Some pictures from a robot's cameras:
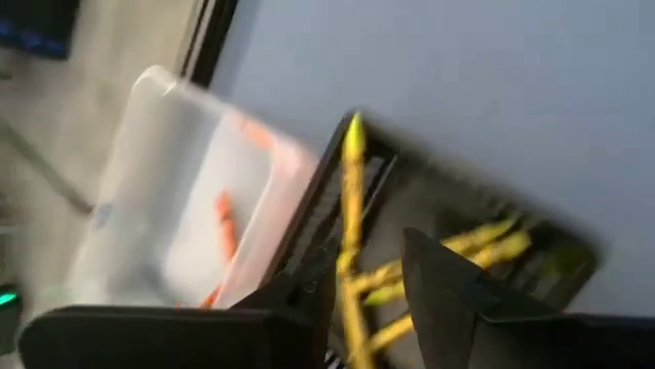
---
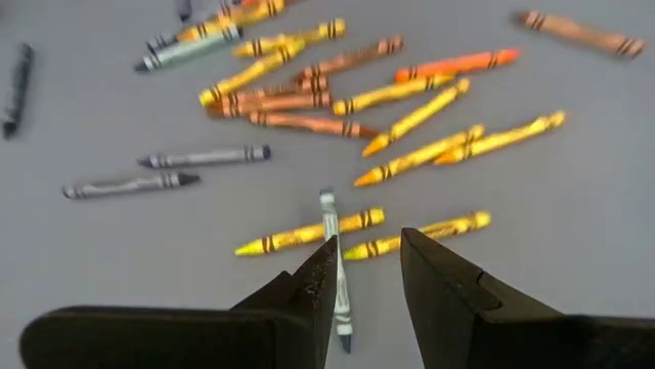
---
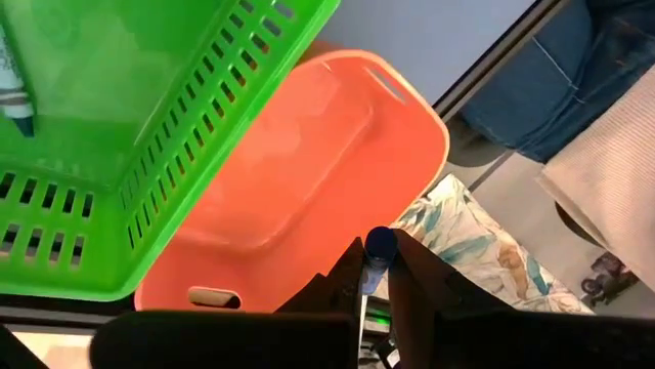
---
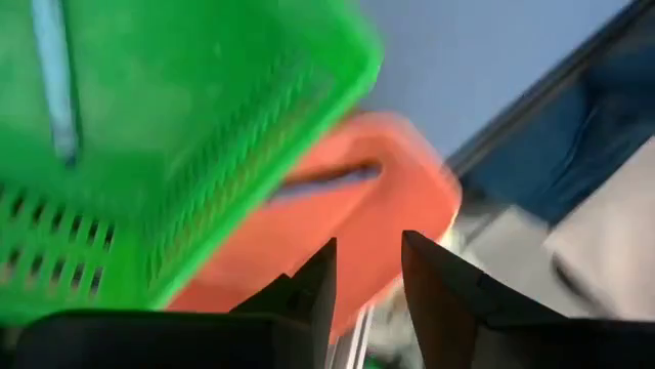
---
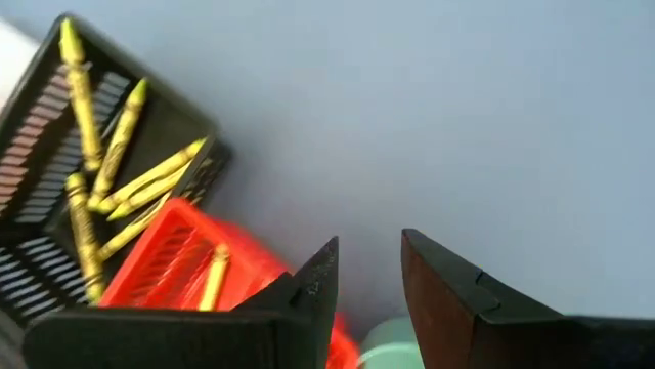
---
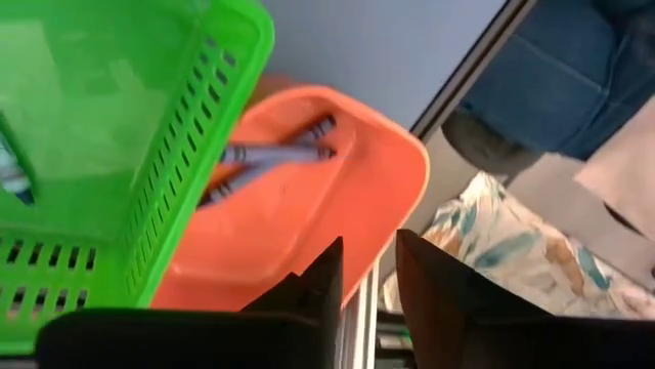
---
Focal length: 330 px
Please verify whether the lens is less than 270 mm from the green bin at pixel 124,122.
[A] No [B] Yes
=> [B]
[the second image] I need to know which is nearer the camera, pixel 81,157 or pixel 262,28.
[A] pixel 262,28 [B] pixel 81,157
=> [B]
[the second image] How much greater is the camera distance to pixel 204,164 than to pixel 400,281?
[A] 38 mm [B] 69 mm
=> [A]
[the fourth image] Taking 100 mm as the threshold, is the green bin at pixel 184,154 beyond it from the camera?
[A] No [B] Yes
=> [B]
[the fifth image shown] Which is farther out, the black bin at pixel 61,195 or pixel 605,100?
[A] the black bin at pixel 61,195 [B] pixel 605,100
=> [A]
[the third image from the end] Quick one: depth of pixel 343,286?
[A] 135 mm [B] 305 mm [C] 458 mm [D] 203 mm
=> [D]
